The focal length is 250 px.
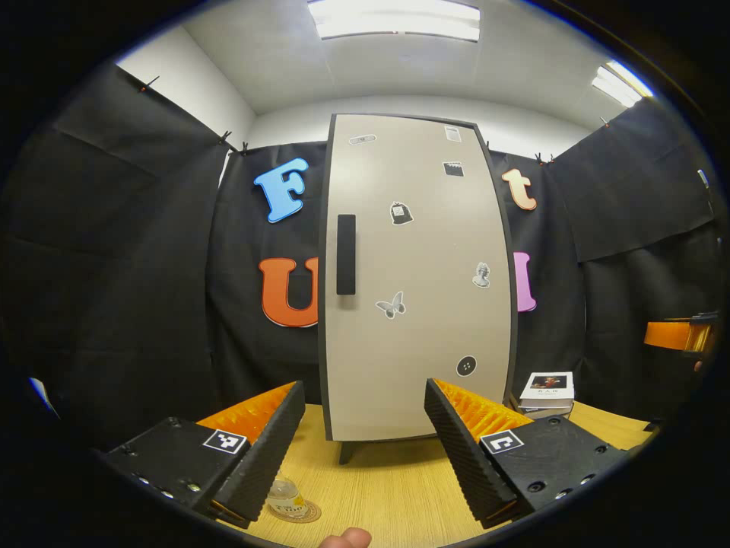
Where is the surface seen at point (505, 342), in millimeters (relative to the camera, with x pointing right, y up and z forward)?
(268, -150, 394)

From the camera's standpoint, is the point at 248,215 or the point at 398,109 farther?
the point at 398,109

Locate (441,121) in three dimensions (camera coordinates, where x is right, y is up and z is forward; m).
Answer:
(0.192, 0.447, 0.489)

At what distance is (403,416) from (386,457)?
0.626ft

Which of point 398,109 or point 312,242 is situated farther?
point 398,109

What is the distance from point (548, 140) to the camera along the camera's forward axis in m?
1.170

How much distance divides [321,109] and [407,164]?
1591 mm

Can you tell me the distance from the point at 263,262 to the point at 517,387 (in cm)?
123.6

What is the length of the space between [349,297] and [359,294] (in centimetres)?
1.7

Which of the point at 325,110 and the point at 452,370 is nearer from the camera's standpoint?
the point at 452,370

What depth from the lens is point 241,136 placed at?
138.8cm

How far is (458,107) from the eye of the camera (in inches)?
51.32

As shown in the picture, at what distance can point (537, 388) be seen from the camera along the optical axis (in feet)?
1.531

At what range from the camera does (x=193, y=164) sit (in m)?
0.730

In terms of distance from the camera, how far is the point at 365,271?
0.419 meters

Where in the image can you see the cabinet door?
[420,281]

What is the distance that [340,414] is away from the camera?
375 millimetres

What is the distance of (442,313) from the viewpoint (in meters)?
0.410

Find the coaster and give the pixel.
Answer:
[312,513]
